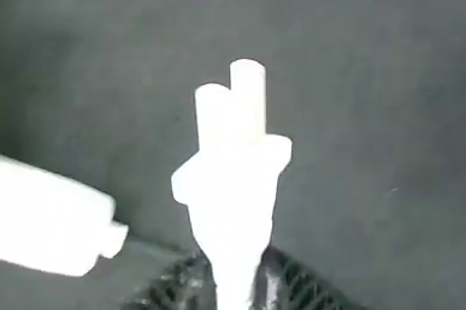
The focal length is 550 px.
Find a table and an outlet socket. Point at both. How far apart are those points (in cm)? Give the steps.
Table: at (375, 9), depth: about 18.7 cm
Outlet socket: at (29, 220), depth: about 19.3 cm
Difference in the image plane: about 14.1 cm
Depth difference = 19.3 - 18.7 = 0.6 cm
Straight-line distance = sqrt(difference in the image plane^2 + depth difference^2) = sqrt(14.1^2 + 0.6^2) = 14.1 cm
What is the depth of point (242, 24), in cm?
18.9
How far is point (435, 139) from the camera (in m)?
0.205
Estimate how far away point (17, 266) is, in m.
0.219
